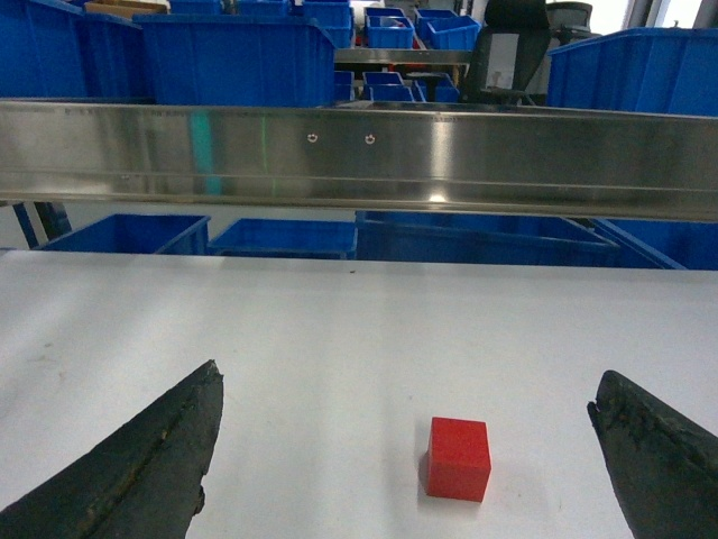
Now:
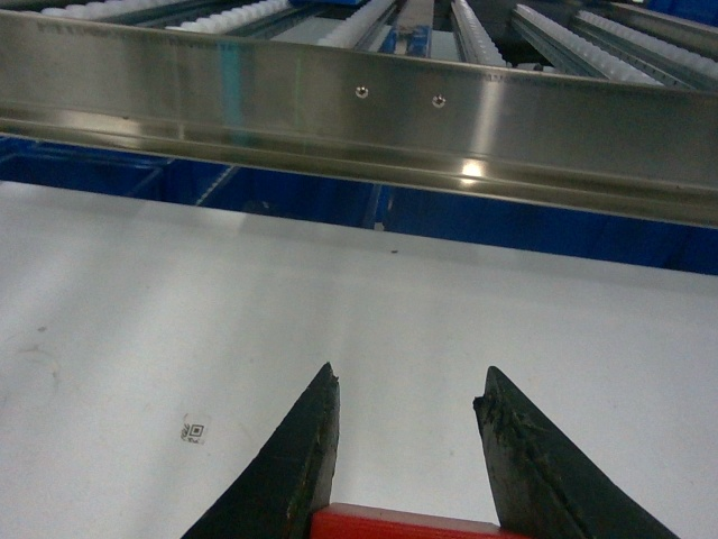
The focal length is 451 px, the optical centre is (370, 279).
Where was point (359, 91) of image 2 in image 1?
[310, 137]
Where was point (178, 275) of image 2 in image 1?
[168, 300]
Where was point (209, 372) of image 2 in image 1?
[197, 362]
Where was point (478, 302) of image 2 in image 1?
[424, 301]
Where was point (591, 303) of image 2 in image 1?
[519, 295]
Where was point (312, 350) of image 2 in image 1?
[285, 341]
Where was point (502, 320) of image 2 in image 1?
[445, 311]
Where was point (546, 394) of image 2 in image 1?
[485, 356]
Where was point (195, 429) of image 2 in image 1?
hidden
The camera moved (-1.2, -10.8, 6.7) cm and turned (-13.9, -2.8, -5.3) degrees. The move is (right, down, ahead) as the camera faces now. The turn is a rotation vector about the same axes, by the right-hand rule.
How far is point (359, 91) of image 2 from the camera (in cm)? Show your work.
Match in image 1: (310, 137)
Lens distortion: small
Without the rotation = (310, 137) rotated by (13.9, 2.8, 5.3) degrees = (347, 0)
Parallax in y = 0 − 91 = -91 px
Pixels from centre = 0 − 279 = -279 px
Depth = (focal length × move down − pixels from centre × move ahead) / parallax = (451 × (-10.8) − (-279) × 6.7) / (-91) = (-4870.8 − (-1869.3)) / (-91) = -3001.5 / (-91) = 33.0 cm
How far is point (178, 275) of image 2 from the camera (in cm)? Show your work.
Match in image 1: (168, 300)
Lens distortion: small
Without the rotation = (168, 300) rotated by (13.9, 2.8, 5.3) degrees = (194, 172)
Parallax in y = 172 − 275 = -103 px
Pixels from centre = 172 − 279 = -107 px
Depth = (focal length × move down − pixels from centre × move ahead) / parallax = (451 × (-10.8) − (-107) × 6.7) / (-103) = (-4870.8 − (-716.9)) / (-103) = -4153.9 / (-103) = 40.3 cm
